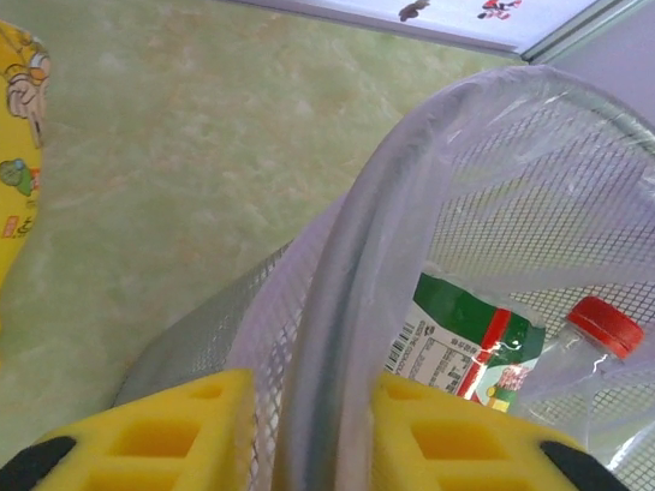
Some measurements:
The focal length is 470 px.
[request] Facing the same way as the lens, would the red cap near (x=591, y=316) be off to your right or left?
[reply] right
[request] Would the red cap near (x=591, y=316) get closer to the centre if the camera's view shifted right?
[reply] yes
